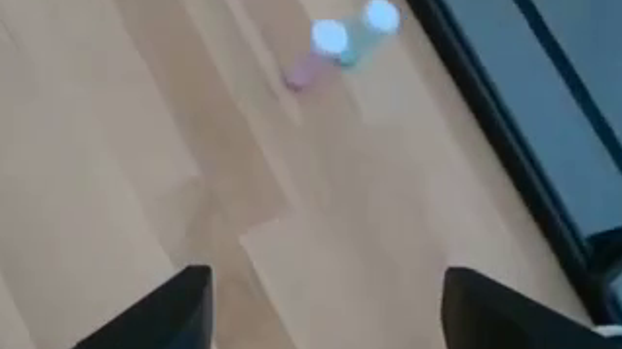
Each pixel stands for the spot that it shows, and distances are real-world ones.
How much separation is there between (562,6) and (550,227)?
1.719 meters

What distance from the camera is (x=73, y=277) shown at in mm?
364

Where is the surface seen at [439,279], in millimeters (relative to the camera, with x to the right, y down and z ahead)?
(94, 77, 466)

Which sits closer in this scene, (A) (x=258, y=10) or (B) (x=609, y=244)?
(A) (x=258, y=10)

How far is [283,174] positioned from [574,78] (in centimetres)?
175.3

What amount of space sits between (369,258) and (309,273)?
0.160 feet

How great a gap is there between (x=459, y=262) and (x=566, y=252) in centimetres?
10.4

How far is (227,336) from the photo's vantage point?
39.1 centimetres

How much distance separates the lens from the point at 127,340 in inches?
2.86

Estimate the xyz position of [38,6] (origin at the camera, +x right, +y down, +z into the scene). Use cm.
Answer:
(-18.0, -11.1, 40.6)

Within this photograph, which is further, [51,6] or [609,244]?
[609,244]

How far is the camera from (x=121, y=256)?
14.92 inches

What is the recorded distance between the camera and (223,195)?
0.418 m

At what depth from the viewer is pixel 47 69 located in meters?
0.396

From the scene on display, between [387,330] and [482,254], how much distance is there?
105 mm

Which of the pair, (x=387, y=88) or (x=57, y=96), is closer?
(x=57, y=96)

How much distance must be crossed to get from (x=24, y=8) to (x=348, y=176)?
248mm

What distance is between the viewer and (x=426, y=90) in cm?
51.6

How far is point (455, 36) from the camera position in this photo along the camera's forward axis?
54.4 cm

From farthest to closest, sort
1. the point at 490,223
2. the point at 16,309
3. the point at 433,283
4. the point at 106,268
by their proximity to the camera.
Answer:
the point at 490,223
the point at 433,283
the point at 106,268
the point at 16,309

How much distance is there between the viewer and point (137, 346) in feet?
0.233

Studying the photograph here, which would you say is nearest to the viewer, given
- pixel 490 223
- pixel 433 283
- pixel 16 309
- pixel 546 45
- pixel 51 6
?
pixel 16 309

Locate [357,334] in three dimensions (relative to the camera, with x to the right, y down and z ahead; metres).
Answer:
(0.031, 0.108, 0.427)
